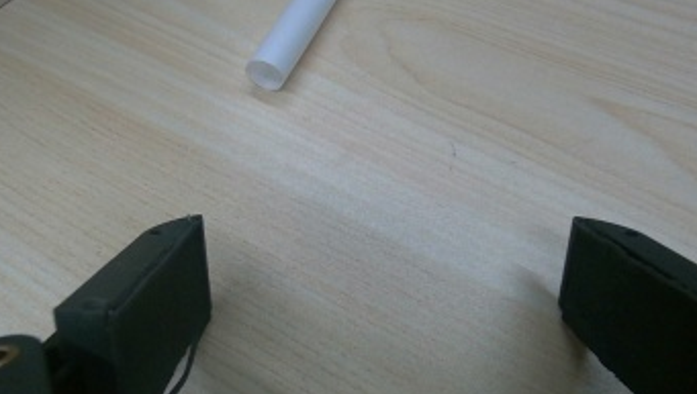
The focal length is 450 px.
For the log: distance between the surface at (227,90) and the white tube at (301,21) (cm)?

~3.1 cm

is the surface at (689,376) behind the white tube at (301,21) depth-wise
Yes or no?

No

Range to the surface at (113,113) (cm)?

~13.0 cm

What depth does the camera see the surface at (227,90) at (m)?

~0.134 m

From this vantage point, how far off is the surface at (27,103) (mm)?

~133 mm

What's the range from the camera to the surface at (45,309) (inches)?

~4.0 in

